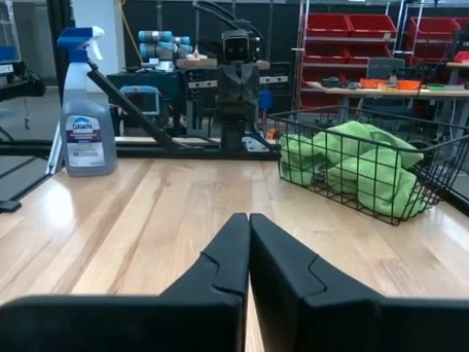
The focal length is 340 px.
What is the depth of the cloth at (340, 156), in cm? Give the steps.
True size ≈ 22.2 cm
Endpoints: (285, 136), (415, 184)
Size in the image = sqrt((415 - 285)^2 + (184 - 136)^2) = 139 px
Depth = focal length * true size / size in the image = 340 * 22.2 / 139 = 54.3 cm
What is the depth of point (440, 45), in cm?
358.4
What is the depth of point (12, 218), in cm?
48.7
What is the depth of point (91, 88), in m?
0.626
